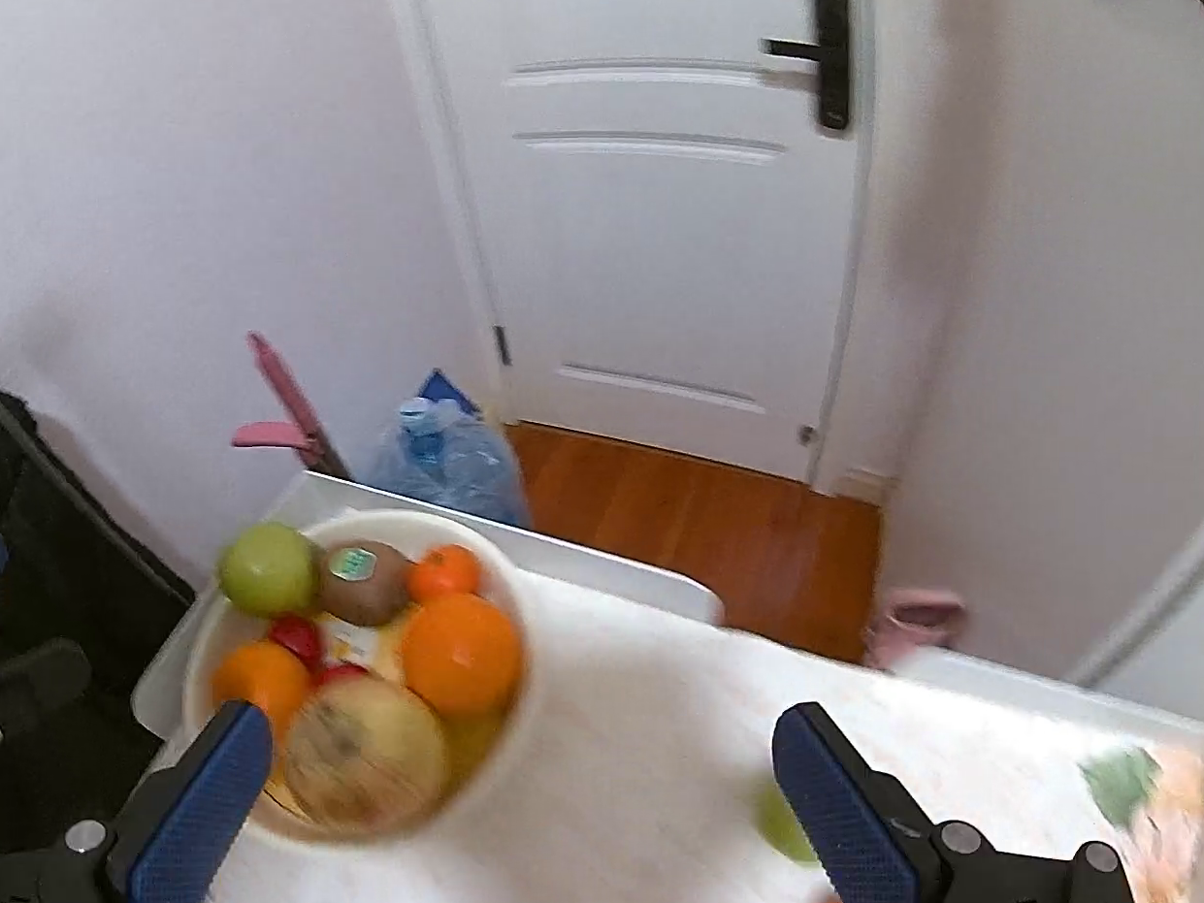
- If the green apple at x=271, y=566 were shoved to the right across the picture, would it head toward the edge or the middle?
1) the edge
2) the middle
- 2
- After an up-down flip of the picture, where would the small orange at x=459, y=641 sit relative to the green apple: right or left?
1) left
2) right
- 2
